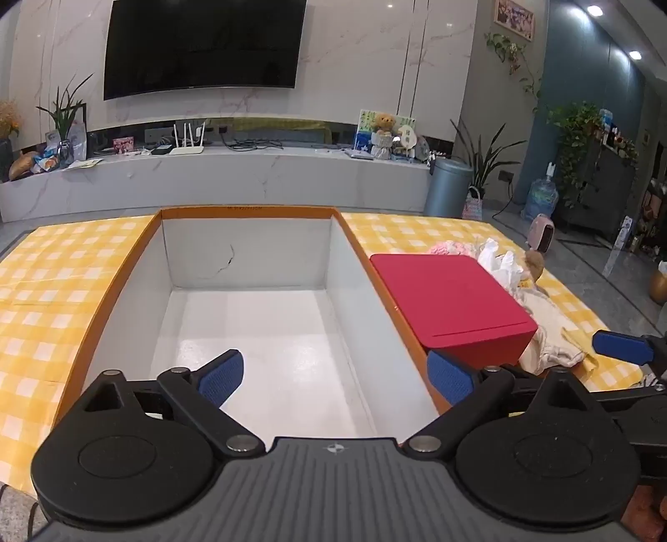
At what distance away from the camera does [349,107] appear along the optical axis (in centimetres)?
175.4

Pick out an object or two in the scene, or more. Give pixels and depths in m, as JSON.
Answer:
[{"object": "red WONDERLAB box", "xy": [455, 304], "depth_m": 0.228}, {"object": "cream cloth", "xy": [550, 334], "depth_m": 0.300}, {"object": "large orange box", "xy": [125, 267], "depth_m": 0.221}]

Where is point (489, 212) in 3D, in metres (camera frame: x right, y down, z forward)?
(1.268, -0.546, 2.293)

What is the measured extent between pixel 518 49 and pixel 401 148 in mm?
1412

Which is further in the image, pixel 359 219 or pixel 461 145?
pixel 461 145

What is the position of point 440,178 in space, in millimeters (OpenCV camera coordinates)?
(624, -598, 1712)

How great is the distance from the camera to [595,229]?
2.471 meters

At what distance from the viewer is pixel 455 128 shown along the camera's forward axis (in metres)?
1.943

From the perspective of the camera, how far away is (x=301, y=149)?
5.871 ft

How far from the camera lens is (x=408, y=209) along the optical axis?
6.404 feet

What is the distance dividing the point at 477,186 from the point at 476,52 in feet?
3.412

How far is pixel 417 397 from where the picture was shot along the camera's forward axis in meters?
0.185

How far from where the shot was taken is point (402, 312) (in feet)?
0.707

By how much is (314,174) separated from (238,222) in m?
1.469

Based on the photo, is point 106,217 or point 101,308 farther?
point 106,217

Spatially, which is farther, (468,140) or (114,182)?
(468,140)

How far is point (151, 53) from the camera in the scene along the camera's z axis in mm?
1195

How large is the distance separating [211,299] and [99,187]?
1.749 metres
